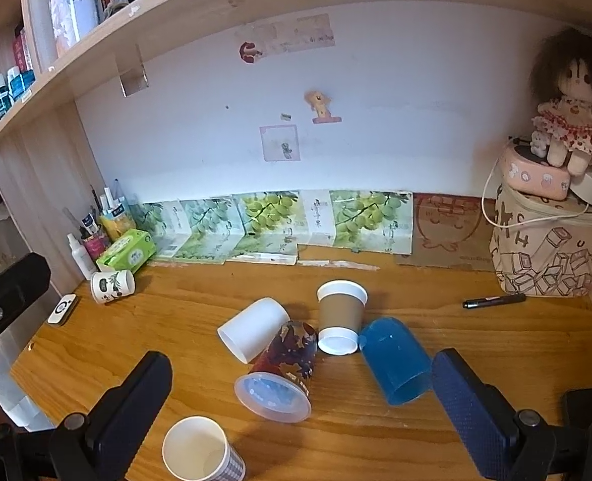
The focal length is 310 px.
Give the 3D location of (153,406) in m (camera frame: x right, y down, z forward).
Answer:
(-0.048, 0.054, 0.085)

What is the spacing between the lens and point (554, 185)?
0.322m

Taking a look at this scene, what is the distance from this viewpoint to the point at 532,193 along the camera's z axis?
0.343 meters

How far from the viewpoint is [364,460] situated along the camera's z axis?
0.887ft

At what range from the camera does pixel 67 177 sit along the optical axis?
0.629 m

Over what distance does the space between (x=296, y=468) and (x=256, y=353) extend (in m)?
0.165

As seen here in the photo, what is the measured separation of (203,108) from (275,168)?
18.8 centimetres

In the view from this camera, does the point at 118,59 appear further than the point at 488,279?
No

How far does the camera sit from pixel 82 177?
0.675 m

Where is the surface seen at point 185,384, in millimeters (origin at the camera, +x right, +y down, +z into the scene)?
(-161, 205, 395)

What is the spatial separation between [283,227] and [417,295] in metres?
0.318

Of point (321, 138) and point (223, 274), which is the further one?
point (223, 274)

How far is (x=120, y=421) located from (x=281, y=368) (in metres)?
0.264

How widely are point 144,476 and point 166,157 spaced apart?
61.9 cm

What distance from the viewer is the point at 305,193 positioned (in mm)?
600

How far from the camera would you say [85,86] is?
19.15 inches

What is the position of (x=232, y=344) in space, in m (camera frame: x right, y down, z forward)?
(-0.087, 0.139, 0.399)

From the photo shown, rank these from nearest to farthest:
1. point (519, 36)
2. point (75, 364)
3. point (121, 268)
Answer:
point (519, 36) < point (75, 364) < point (121, 268)

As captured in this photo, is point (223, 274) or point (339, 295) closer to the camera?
point (339, 295)

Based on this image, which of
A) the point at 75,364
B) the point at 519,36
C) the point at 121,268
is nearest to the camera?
the point at 519,36

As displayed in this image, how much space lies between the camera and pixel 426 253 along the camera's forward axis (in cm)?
53.5

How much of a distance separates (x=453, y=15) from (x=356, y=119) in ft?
0.803

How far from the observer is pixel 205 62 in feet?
1.616
